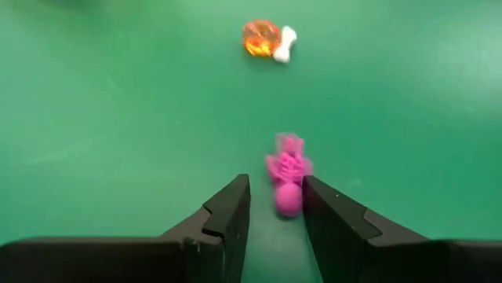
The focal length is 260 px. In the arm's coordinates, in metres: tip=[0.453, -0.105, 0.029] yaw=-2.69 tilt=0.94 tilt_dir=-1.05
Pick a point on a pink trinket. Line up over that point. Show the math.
Pink trinket: pixel (286, 182)
Going straight down, the gripper lands at: (278, 187)
Offset right in the picture: about 0.004 m
Offset up in the picture: about 0.003 m
Picture right, in the arm's axes = (cos(yaw), sin(yaw)) = (cos(-2.69), sin(-2.69)) = (-0.900, -0.436)
Picture up, in the arm's axes = (-sin(yaw), cos(yaw)) = (0.436, -0.900)
Move = offset right * picture right + offset up * picture up = 0.004 * (-0.900, -0.436) + 0.003 * (0.436, -0.900) = (-0.002, -0.004) m
Goal = tip + move = (0.453, -0.105) + (-0.002, -0.004) = (0.451, -0.109) m
Distance to move = sqrt((-0.002)^2 + (-0.004)^2) = 0.004 m
Lined up before moving (within 0.02 m)? 0.004 < 0.02, so yes
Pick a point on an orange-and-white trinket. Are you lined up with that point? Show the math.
Orange-and-white trinket: pixel (266, 38)
Going straight down, the gripper lands at: (278, 187)
Offset right in the picture: about -0.003 m
Offset up in the picture: about 0.090 m
Picture right, in the arm's axes = (cos(yaw), sin(yaw)) = (cos(-2.69), sin(-2.69)) = (-0.900, -0.436)
Picture up, in the arm's axes = (-sin(yaw), cos(yaw)) = (0.436, -0.900)
Move = offset right * picture right + offset up * picture up = -0.003 * (-0.900, -0.436) + 0.090 * (0.436, -0.900) = (0.042, -0.080) m
Goal = tip + move = (0.453, -0.105) + (0.042, -0.080) = (0.495, -0.185) m
Distance to move = sqrt(0.042^2 + (-0.080)^2) = 0.090 m
Lined up (within 0.02 m)? 0.090 >= 0.02, so no
